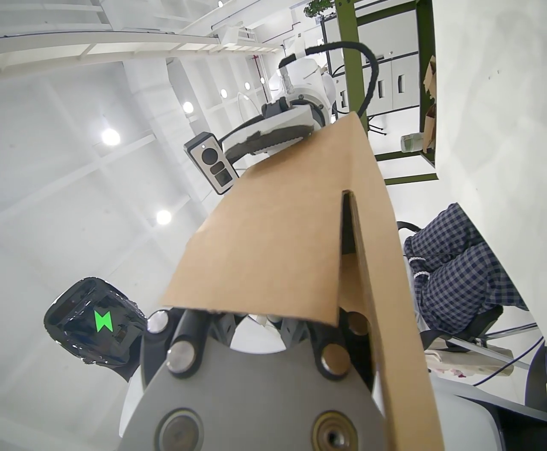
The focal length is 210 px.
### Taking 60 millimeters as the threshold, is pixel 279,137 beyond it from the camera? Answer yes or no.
Yes

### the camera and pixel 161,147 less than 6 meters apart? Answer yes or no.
Yes

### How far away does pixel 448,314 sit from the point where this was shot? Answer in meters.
Pixel 448,314 sits 0.630 meters from the camera.

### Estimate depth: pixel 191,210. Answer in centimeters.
The estimated depth of pixel 191,210 from the camera is 453.5 centimeters.

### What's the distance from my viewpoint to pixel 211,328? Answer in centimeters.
Looking through the camera, pixel 211,328 is about 6.8 centimeters away.

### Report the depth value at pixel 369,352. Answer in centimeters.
Looking through the camera, pixel 369,352 is about 6.3 centimeters away.

